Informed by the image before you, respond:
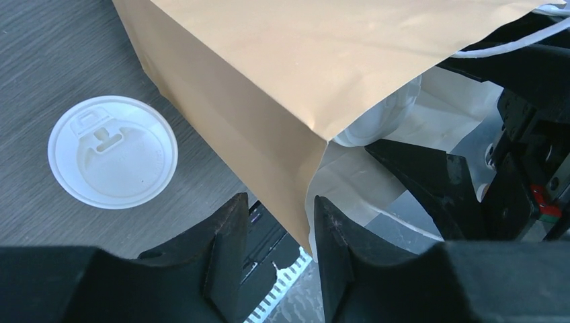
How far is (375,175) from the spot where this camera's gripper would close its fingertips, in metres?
0.109

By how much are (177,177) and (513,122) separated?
0.311 m

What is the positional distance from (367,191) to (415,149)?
0.171ft

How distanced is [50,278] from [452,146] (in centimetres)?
27.3

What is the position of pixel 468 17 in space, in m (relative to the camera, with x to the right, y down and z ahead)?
(0.072, -0.057, 0.113)

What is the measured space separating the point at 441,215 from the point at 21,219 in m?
0.359

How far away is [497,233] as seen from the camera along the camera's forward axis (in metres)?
0.156

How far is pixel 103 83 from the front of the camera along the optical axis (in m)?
0.295

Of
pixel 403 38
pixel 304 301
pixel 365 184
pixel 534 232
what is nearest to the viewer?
pixel 403 38

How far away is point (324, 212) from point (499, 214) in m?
0.111

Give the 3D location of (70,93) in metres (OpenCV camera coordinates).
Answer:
(-0.211, -0.068, 0.282)

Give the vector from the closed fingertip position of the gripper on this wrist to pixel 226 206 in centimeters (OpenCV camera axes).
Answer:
(-2.2, 0.0, -2.9)

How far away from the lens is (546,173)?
143 millimetres

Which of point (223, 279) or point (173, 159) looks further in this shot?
point (173, 159)

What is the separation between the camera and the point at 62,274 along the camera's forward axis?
0.032m

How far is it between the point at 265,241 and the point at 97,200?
0.228m

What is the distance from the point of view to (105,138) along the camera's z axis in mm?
215

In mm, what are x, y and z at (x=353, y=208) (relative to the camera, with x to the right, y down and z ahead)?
(50, 33, 213)

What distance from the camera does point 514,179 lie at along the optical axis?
14.8cm

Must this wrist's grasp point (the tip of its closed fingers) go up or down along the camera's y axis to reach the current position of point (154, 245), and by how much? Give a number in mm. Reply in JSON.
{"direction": "down", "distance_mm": 76}

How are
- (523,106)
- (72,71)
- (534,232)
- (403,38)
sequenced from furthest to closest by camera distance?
1. (72,71)
2. (523,106)
3. (534,232)
4. (403,38)

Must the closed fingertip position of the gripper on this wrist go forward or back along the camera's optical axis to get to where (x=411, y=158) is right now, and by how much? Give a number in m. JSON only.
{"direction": "forward", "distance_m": 0.069}

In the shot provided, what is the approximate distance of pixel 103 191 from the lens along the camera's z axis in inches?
8.56

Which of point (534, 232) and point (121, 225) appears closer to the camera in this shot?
point (534, 232)

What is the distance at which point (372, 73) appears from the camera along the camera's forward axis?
0.100 meters

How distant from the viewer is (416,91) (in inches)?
8.98

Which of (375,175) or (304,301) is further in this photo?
(304,301)
